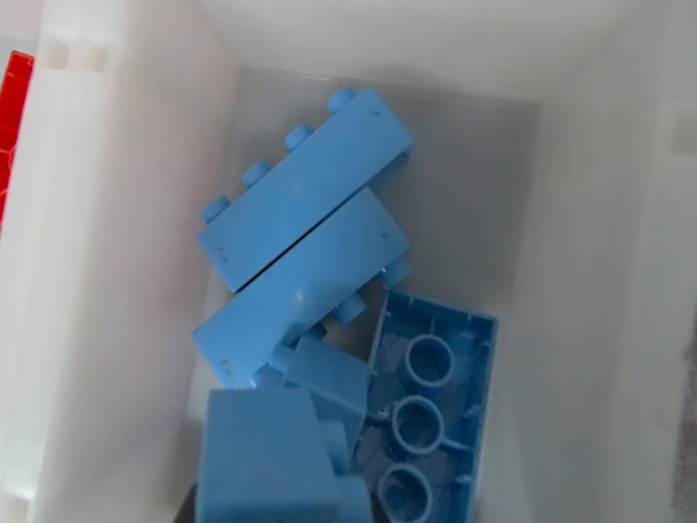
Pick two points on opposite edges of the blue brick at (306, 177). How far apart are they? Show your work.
Actual size: about 6.3 cm
Edges: (208, 255), (391, 111)
Apparent size = sqrt((391 - 208)^2 + (255 - 111)^2) = 233 px
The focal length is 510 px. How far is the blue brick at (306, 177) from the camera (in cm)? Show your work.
Depth = focal length * actual size / apparent size = 510 * 6.3 / 233 = 13.8 cm
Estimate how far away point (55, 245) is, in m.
0.104
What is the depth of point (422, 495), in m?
0.127
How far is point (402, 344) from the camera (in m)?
0.144
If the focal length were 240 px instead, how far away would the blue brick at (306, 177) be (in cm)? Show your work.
Depth = focal length * actual size / apparent size = 240 * 6.3 / 233 = 6.5 cm
